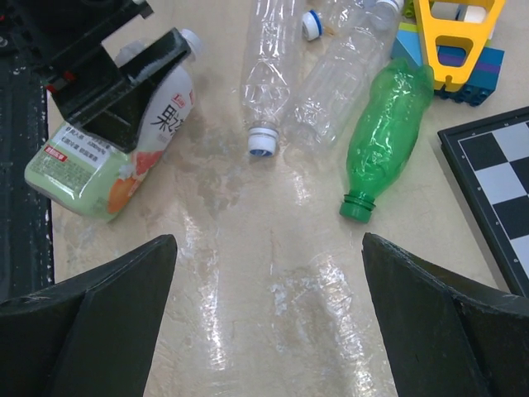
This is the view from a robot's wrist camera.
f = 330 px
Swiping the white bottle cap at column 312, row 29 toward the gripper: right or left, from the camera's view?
left
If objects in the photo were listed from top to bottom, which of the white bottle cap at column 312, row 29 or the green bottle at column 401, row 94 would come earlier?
the white bottle cap
